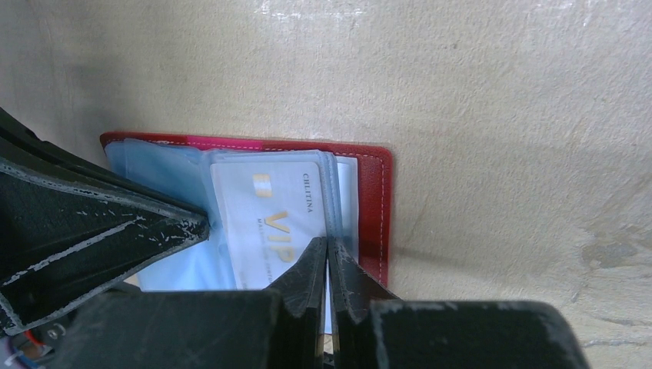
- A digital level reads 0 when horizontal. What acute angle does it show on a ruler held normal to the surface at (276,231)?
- 88 deg.
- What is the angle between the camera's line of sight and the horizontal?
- 59 deg.
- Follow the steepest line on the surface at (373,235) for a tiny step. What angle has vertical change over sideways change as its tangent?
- 7 deg.
